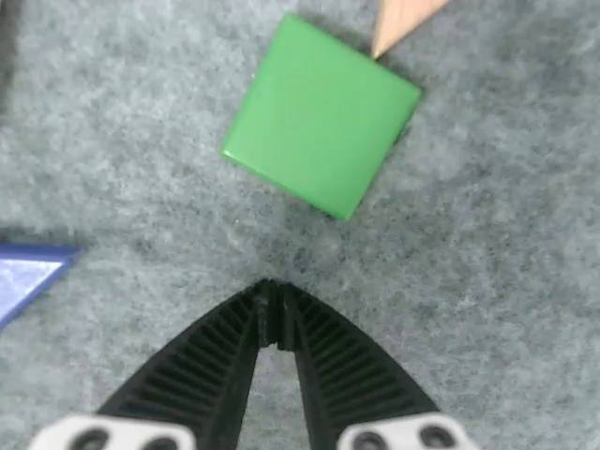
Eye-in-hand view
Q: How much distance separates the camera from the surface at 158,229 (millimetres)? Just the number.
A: 111
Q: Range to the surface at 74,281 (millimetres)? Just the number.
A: 114
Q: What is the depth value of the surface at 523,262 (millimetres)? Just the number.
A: 116
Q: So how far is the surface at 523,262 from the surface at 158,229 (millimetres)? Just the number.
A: 98
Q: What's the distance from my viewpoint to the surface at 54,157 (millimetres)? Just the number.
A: 105
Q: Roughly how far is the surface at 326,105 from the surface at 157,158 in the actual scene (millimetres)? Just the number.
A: 44
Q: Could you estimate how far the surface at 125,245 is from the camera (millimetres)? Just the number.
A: 112
